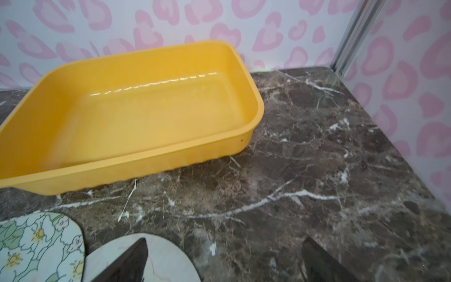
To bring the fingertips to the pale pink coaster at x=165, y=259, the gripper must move 0.071m to the left, 0.104m down and 0.042m forward.
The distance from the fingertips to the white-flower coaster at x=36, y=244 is 0.265m.
